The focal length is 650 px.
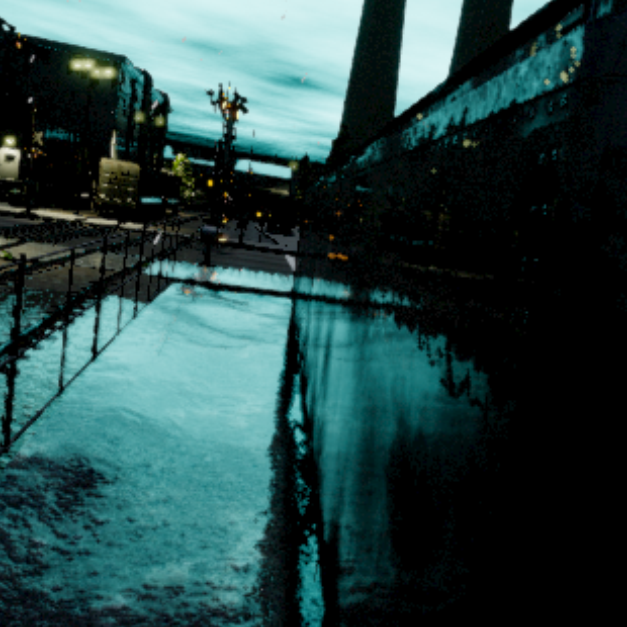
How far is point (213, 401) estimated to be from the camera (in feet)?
37.9

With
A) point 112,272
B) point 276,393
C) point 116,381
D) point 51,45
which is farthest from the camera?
point 51,45

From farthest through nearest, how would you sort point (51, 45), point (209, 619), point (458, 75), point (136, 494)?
point (51, 45) > point (136, 494) > point (209, 619) > point (458, 75)

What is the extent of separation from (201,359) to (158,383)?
103 inches

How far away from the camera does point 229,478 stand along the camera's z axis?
8.51 m

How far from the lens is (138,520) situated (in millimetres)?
7270

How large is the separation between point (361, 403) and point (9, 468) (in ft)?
17.9

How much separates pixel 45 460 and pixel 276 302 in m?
16.0

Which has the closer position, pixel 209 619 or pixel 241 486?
pixel 209 619

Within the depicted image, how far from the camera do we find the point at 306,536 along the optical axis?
23.5 ft

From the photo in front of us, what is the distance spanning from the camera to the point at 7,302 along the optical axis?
15.4m

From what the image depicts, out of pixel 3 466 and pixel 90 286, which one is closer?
pixel 3 466

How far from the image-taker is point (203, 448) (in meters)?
9.43

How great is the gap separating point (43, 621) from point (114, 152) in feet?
258

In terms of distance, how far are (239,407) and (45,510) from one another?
14.7 ft

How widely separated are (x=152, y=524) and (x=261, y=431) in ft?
10.6

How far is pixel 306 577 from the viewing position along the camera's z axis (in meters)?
6.38

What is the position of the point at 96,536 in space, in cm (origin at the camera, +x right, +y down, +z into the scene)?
(-205, 218, 689)

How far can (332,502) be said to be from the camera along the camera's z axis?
421 cm

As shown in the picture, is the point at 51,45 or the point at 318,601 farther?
the point at 51,45

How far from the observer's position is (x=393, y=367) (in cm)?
282

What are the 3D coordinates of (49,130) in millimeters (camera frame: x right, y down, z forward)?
(-22023, -15798, 60911)

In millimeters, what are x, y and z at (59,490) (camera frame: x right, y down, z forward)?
(-2605, 1871, 7550)
